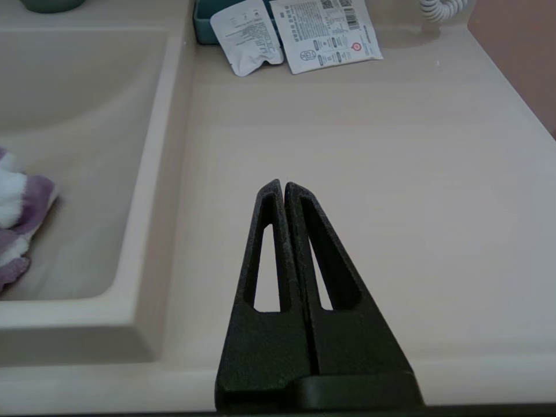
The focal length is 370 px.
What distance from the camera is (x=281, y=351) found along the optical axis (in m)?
0.07

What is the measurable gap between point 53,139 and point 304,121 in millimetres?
297

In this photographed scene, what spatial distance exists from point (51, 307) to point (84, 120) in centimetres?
29.4

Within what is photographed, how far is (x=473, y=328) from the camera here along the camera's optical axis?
0.26m

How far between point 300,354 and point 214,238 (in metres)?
0.23

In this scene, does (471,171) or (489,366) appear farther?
(471,171)

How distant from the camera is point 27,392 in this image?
223 millimetres

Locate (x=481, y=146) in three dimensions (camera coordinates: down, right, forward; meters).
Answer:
(-0.062, 0.202, 0.377)

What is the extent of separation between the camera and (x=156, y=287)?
0.797 ft

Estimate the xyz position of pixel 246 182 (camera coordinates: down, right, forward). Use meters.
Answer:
(-0.023, -0.030, 0.335)

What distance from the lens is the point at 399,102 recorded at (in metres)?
0.41

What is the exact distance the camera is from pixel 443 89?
433mm

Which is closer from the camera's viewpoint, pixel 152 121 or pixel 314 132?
pixel 152 121

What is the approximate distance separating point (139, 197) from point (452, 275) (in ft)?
0.79

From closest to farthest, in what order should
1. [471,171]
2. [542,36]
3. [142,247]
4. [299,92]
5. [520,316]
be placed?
[142,247] → [520,316] → [471,171] → [299,92] → [542,36]

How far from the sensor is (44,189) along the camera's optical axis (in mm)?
340

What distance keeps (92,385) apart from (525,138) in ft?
1.45

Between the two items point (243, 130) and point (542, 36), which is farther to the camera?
point (542, 36)

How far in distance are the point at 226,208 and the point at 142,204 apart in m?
0.08

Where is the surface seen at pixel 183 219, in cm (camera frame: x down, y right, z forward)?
(0.9, -8.1, 30.8)

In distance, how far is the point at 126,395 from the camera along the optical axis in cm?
22.4

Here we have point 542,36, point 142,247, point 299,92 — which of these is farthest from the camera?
point 542,36

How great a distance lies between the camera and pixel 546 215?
32.6 cm
